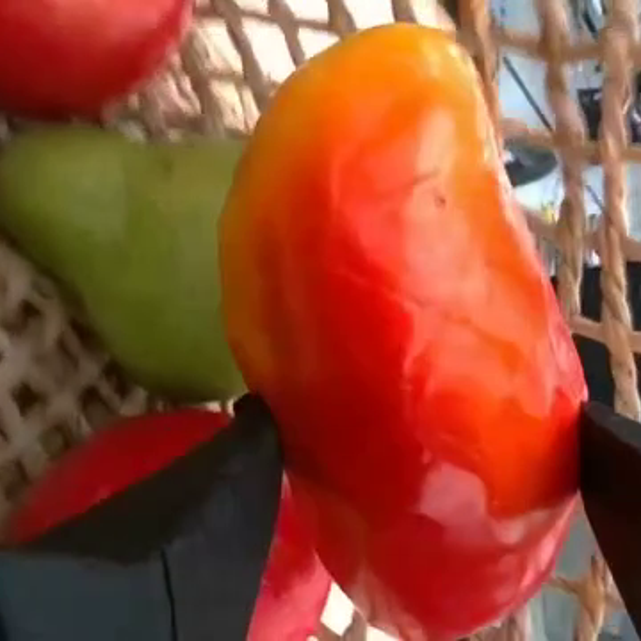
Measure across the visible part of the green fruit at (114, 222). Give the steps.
True size ~ 6.6 cm
Endpoints: (114, 132), (116, 362)
Apparent size = sqrt((116 - 114)**2 + (362 - 132)**2) = 230 px
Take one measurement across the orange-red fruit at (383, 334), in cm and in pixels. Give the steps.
True size ~ 5.6 cm
Endpoints: (232, 347), (564, 320)
Apparent size = sqrt((564 - 232)**2 + (347 - 320)**2) = 333 px
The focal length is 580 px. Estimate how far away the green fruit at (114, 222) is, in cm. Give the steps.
Depth = focal length * true size / apparent size = 580 * 6.6 / 230 = 16.6 cm
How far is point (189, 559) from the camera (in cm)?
6.4
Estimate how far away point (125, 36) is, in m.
0.15
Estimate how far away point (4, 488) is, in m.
0.16
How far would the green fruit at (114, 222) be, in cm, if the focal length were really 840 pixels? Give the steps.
Depth = focal length * true size / apparent size = 840 * 6.6 / 230 = 24.1 cm
